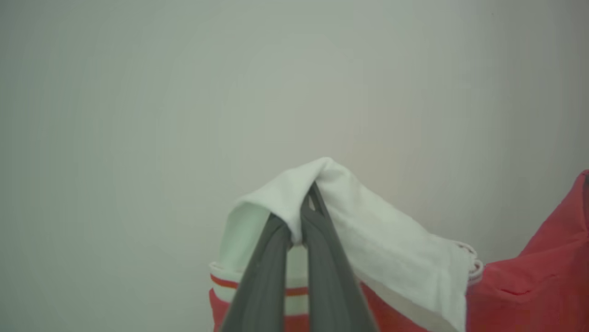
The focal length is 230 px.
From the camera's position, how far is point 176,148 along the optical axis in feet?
0.953

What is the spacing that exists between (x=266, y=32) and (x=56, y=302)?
43.2cm

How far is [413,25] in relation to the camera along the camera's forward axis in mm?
339

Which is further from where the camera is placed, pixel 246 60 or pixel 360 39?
pixel 360 39

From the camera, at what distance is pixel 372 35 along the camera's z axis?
1.061 feet

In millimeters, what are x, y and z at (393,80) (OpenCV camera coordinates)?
(155, -147, 343)

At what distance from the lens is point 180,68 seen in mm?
273

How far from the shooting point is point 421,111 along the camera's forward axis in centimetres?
37.2

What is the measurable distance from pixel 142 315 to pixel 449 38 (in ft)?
2.068

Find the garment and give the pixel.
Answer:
[367, 239]

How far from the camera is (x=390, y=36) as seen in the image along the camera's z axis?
332mm

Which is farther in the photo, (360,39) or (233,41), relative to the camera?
(360,39)

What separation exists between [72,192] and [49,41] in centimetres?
17.4

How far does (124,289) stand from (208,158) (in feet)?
0.674

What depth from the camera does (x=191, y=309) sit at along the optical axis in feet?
1.053

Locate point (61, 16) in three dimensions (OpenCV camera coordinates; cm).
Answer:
(-26.2, -17.9, 23.3)

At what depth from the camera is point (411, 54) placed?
0.346 metres

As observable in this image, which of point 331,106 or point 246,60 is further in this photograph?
point 331,106
